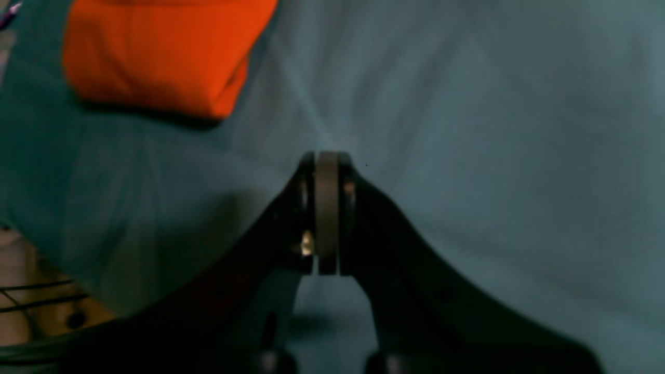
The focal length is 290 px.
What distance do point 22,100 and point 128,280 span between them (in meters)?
0.240

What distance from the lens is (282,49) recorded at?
0.221 metres

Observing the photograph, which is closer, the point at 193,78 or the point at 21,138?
the point at 193,78

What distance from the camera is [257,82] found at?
0.222 m

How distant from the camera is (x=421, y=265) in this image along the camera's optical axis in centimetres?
6.4

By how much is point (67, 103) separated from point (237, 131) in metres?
0.195

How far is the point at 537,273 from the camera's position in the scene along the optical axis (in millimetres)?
156

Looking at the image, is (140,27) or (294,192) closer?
(294,192)

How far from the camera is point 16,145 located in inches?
11.24

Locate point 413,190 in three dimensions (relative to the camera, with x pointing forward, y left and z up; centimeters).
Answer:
(18.1, -5.1, -0.2)

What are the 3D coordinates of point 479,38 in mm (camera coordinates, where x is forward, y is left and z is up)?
(185, -95, 97)

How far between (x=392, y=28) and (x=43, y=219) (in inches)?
13.81

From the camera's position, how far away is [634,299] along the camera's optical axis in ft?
0.468

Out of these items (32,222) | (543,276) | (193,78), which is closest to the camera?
(543,276)

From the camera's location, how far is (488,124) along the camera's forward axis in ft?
0.573

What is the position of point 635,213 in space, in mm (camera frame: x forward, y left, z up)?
(148, -160, -14)

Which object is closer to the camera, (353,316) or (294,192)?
(294,192)

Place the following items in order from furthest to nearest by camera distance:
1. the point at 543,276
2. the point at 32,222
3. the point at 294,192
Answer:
the point at 32,222 → the point at 543,276 → the point at 294,192

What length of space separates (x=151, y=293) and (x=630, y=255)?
31.1 centimetres

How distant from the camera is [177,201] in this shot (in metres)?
0.227

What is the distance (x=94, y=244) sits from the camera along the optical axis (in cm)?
24.4

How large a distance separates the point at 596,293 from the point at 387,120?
149 mm

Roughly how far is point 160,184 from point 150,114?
0.065 metres
